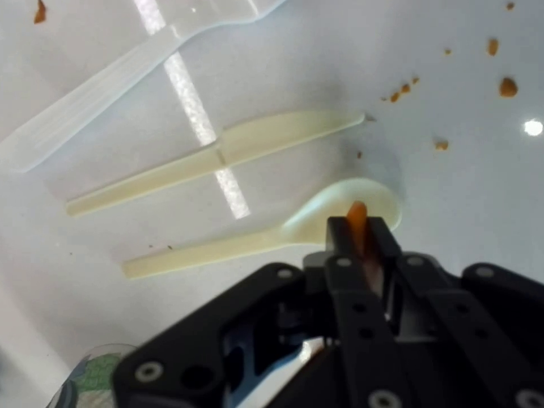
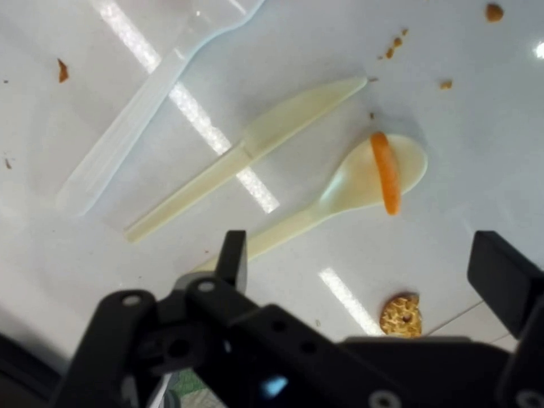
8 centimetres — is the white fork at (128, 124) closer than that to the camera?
no
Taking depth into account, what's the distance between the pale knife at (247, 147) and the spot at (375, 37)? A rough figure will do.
roughly 8 centimetres
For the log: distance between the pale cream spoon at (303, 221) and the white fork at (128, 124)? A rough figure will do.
Looks like 10 centimetres.
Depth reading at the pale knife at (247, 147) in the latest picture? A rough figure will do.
20 centimetres or so.
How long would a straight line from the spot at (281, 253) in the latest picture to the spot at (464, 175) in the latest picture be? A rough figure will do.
Estimated: 11 centimetres.
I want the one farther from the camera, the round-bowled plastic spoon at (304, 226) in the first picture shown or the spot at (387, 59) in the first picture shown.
Looks like the round-bowled plastic spoon at (304, 226) in the first picture shown.
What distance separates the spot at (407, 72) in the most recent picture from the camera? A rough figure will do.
It's 19 centimetres away.
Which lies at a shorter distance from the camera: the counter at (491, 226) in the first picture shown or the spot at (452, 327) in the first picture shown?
The spot at (452, 327) in the first picture shown is closer to the camera.
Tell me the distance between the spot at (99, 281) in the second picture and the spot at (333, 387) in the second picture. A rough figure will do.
About 20 centimetres apart.
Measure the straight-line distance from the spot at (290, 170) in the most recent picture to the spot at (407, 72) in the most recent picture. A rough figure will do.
Roughly 7 centimetres.
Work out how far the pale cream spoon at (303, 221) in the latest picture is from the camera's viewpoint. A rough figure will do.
The depth is 22 centimetres.
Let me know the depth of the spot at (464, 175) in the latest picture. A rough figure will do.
Estimated at 21 centimetres.
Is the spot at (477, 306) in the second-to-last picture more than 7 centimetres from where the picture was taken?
yes
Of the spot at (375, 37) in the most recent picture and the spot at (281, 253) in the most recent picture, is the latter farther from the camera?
yes
